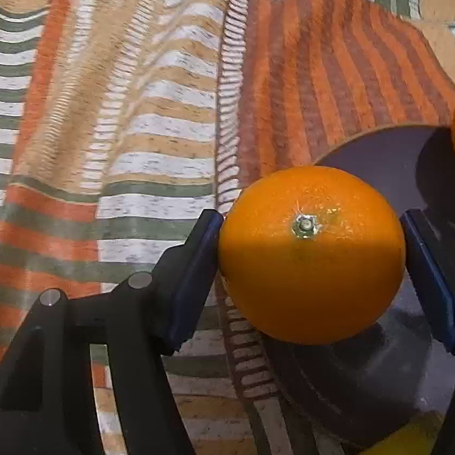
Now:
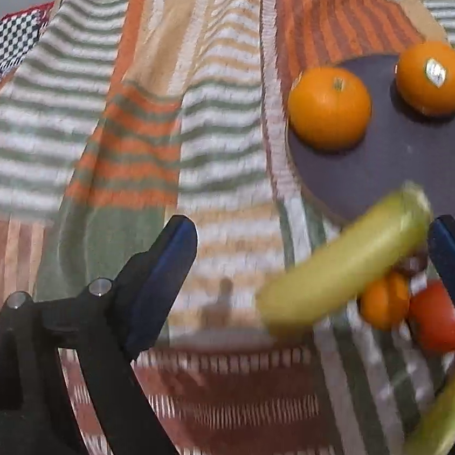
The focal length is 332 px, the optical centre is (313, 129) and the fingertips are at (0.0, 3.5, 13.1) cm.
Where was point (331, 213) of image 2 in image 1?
[329, 432]
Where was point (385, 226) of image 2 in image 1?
out of view
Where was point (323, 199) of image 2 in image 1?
[314, 414]
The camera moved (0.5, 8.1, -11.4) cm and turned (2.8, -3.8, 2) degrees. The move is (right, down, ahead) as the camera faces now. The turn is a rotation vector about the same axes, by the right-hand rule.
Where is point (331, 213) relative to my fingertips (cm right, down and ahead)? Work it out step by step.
Same point in image 1: (329, 432)
Lens distortion: too large to triangulate
Depth ≈ 21.1 cm
Right of the camera = (x - centre x) × depth / focal length = (331 - 313) × 21.1 / 332 = 1.1 cm
Down from the camera = (y - centre y) × depth / focal length = (213 - 129) × 21.1 / 332 = 5.3 cm
From the fingertips = (right, down, depth) - fingertips = (1.1, 5.3, 21.1) - (0.0, 3.5, 13.1) = (1.1, 1.8, 8.0) cm
If I closed now, would that point be between the fingertips? no
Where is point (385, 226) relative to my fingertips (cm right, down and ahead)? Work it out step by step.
Same point in image 1: out of view, so can't triangulate
Depth ≈ 17.2 cm
Right of the camera ≈ 3.9 cm
Down from the camera ≈ 5.2 cm
From the fingertips = (right, down, depth) - fingertips = (3.9, 5.2, 17.2) - (0.0, 3.5, 13.1) = (3.9, 1.7, 4.1) cm
If I closed now, would that point be between the fingertips? no
